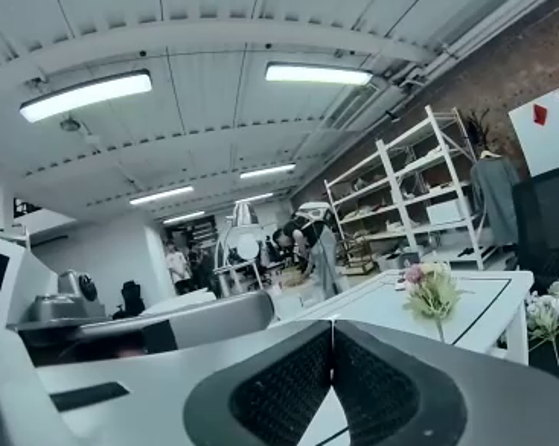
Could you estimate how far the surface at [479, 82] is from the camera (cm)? roughly 170.0 cm
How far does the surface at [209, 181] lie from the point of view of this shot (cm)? roughly 479.0 cm
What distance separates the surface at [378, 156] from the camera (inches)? roughly 120.8 in
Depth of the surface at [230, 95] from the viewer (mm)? roughly 2566 mm
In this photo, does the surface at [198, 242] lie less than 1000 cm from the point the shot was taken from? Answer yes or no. yes
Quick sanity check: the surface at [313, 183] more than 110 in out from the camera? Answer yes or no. yes
